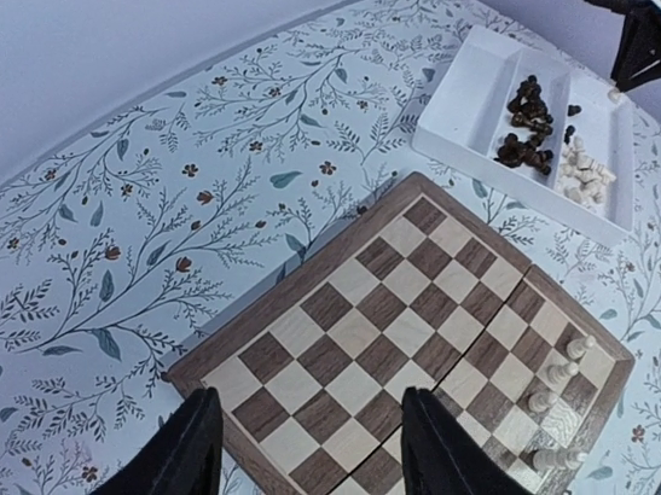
The side-to-side move that centers the gripper on the board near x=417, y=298 is 0.08 m to the right.
The side-to-side move that centers the gripper on the white partitioned tray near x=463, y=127 is 0.18 m to the right.
The side-to-side move that centers the gripper on the pawn near x=578, y=347 is 0.21 m to the right.
Seen from the camera, the pawn near x=578, y=347 lies at a depth of 0.27 m.
In the gripper's forward direction, the gap from the tips to the board measures 0.19 m.
As far as I can tell, the white partitioned tray is 0.46 m from the camera.
